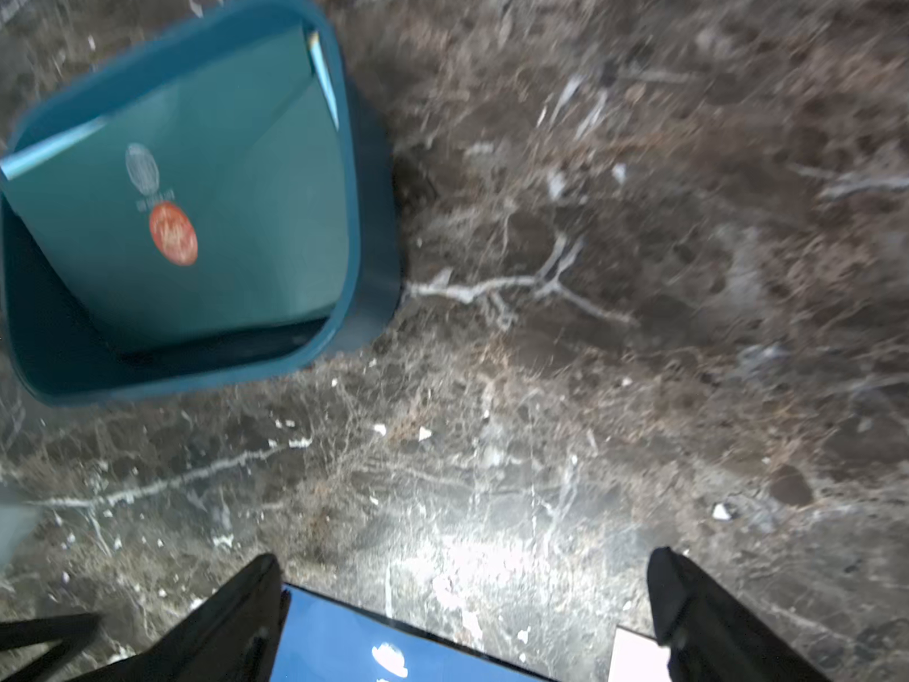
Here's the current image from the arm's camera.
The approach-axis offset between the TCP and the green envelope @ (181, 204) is 14.4 centimeters.
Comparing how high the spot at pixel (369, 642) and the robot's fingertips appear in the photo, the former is lower.
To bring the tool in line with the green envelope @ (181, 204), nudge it left.
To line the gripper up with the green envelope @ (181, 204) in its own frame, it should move 14.9 centimeters left and 6.2 centimeters up.
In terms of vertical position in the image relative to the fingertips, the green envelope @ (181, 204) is further up.
